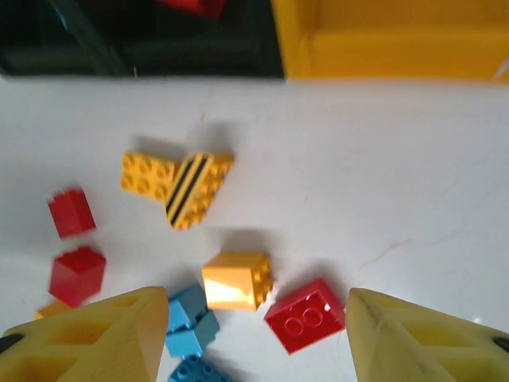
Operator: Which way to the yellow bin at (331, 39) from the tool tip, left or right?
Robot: right
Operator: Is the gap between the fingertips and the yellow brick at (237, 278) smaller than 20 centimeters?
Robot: Yes
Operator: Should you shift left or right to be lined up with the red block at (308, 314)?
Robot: Looks like right.
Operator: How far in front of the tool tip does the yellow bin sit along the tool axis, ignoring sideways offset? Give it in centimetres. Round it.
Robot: I'd say 11 centimeters.
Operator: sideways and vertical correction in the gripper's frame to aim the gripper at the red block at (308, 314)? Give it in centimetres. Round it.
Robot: The alignment correction needed for the red block at (308, 314) in the gripper's frame is 4 centimeters right and 10 centimeters down.
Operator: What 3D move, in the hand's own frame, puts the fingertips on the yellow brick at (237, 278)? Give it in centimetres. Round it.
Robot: Move 1 centimeter left, 8 centimeters down and 10 centimeters forward.
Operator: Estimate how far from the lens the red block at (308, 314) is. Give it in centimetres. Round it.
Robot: It's 21 centimeters away.
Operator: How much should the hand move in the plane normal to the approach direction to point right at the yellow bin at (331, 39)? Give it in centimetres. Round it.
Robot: To center the yellow bin at (331, 39) on the tool axis, the gripper moves 4 centimeters right and 7 centimeters up.
